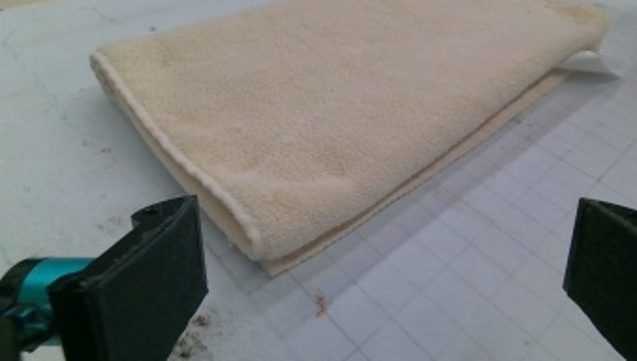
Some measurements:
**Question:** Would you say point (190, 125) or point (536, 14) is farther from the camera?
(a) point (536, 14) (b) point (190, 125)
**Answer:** (a)

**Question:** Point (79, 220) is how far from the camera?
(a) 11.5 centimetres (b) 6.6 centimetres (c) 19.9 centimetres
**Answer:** (c)

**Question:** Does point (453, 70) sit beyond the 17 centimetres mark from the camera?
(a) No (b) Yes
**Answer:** (b)

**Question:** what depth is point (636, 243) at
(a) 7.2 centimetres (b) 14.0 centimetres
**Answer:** (a)

